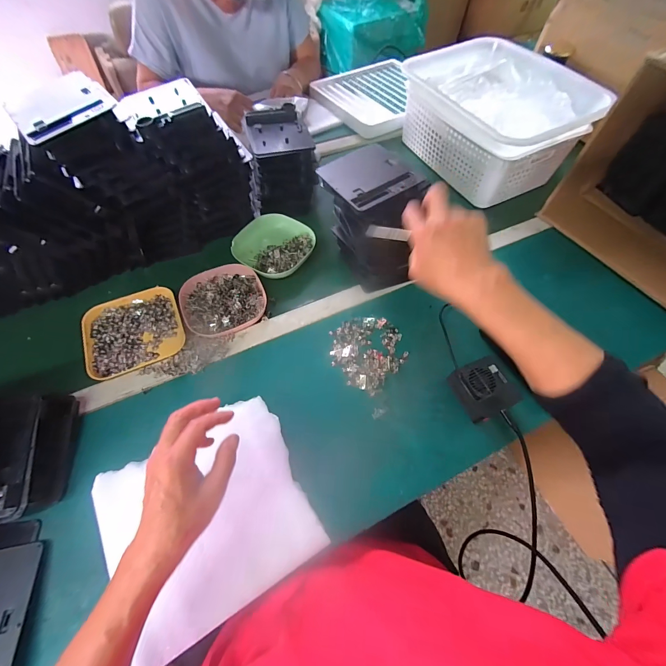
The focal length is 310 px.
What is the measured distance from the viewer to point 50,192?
436 millimetres

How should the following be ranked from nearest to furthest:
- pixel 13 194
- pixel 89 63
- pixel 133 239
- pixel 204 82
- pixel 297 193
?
pixel 13 194 < pixel 133 239 < pixel 297 193 < pixel 204 82 < pixel 89 63

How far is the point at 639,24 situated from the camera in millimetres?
681

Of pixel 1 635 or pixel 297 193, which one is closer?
pixel 1 635

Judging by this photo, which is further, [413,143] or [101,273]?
[413,143]

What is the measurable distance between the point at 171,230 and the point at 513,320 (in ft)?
1.886

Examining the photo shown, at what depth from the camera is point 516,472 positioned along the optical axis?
1.084 metres

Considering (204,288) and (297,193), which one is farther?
(297,193)

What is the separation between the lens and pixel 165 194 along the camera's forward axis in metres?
0.527

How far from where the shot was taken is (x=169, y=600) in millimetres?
339

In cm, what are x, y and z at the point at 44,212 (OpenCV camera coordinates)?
(-40.9, -17.0, 44.2)

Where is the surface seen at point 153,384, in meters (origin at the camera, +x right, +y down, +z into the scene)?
(-0.271, 0.078, 0.472)

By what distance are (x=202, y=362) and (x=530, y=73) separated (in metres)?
0.881

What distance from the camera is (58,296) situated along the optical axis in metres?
0.557

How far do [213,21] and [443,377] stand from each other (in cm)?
101.6

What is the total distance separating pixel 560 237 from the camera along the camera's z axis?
648 mm

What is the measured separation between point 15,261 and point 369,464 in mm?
606

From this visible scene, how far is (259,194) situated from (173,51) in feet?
1.703

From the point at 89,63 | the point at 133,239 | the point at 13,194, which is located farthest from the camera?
the point at 89,63

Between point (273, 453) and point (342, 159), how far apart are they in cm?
45.0

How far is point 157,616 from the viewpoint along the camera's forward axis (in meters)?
0.332

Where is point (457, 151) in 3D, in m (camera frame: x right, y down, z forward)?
(0.267, -0.390, 0.669)

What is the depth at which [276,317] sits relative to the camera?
21.33 inches
